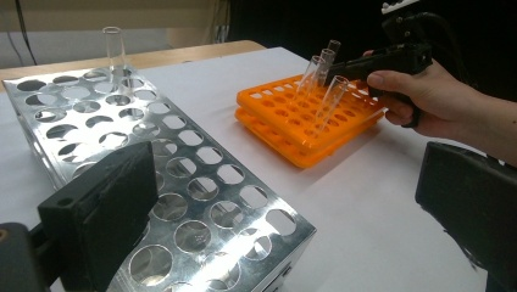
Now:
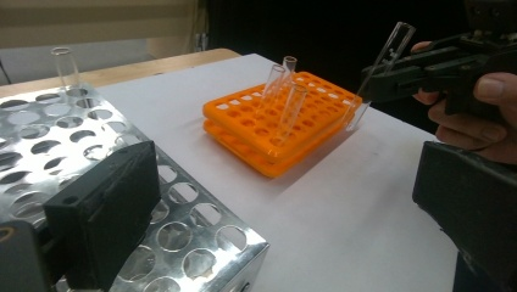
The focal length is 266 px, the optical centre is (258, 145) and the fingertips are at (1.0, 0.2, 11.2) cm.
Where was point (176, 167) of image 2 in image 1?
[221, 149]
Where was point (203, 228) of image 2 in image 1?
[251, 208]
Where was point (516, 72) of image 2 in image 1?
out of view
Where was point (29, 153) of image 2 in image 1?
[85, 127]
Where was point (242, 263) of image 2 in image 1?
[292, 245]
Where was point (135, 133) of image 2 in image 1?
[179, 114]
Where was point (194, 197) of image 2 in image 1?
[241, 179]
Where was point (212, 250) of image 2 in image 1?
[263, 229]
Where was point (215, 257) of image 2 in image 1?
[266, 236]
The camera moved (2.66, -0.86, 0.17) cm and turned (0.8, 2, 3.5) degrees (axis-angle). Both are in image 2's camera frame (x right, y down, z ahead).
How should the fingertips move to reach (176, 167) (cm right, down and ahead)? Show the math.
In image 1: (221, 149)
Lens distortion: small
Corrected for the turn = (221, 149) rotated by (-0.8, -2, -3.5) degrees = (212, 155)
Disparity in x = 212 - 176 = 36 px
Pixels from centre = 212 - 258 = -46 px
Depth = (focal length · move right - pixels from centre · move ahead) / disparity = (266 · 2.66 - (-46) · 0.17) / 36 = (707.56 - (-7.82)) / 36 = 715.38 / 36 = 19.9 cm
Right of the camera = (x - centre x) · depth / focal length = (176 - 258) · 19.9 / 266 = -6.1 cm
Down from the camera = (y - centre y) · depth / focal length = (167 - 145) · 19.9 / 266 = 1.6 cm
From the fingertips = (right, down, depth) - fingertips = (-6.1, 1.6, 19.9) - (1.0, 0.2, 11.2) = (-7.1, 1.4, 8.7) cm
Between the fingers? no
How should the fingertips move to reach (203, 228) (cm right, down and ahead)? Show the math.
In image 1: (251, 208)
Lens distortion: small
Corrected for the turn = (251, 208) rotated by (-0.8, -2, -3.5) degrees = (246, 213)
Disparity in x = 246 - 203 = 43 px
Pixels from centre = 246 - 258 = -12 px
Depth = (focal length · move right - pixels from centre · move ahead) / disparity = (266 · 2.66 - (-12) · 0.17) / 43 = (707.56 - (-2.04)) / 43 = 709.6 / 43 = 16.5 cm
Right of the camera = (x - centre x) · depth / focal length = (203 - 258) · 16.5 / 266 = -3.4 cm
Down from the camera = (y - centre y) · depth / focal length = (228 - 145) · 16.5 / 266 = 5.1 cm
From the fingertips = (right, down, depth) - fingertips = (-3.4, 5.1, 16.5) - (1.0, 0.2, 11.2) = (-4.4, 4.9, 5.3) cm
Between the fingers? no
